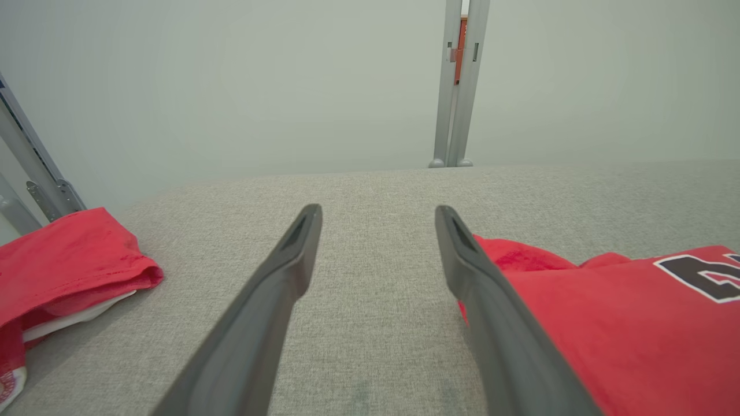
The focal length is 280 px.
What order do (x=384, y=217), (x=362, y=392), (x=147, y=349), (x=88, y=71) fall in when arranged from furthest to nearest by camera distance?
(x=88, y=71)
(x=384, y=217)
(x=147, y=349)
(x=362, y=392)

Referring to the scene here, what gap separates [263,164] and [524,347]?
727 mm

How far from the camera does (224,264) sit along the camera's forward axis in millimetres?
248

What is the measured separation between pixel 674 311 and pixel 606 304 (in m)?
0.04

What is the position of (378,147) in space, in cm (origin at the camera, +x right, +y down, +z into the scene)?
(2.1, -12.9, 69.4)

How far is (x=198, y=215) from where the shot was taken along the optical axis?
320 mm

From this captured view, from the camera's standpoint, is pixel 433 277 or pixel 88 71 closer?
pixel 433 277

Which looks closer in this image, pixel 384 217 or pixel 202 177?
pixel 384 217

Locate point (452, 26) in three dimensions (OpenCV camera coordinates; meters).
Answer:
(0.165, -0.347, 0.557)

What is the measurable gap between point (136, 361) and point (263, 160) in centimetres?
57.4

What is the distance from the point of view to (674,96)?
62.5 cm

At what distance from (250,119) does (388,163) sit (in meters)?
0.34

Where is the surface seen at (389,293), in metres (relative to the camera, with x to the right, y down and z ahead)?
(0.015, 0.072, 0.215)

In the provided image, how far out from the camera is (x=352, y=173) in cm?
40.2

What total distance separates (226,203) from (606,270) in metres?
0.37

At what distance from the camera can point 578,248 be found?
24.5 centimetres

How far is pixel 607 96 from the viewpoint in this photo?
0.62 m

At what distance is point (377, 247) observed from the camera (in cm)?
25.7

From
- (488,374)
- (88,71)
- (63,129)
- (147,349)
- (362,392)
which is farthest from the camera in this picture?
(63,129)

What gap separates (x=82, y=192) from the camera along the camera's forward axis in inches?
28.90

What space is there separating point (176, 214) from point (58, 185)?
28.33 inches

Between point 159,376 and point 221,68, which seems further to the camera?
point 221,68

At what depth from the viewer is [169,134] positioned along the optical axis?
0.66m
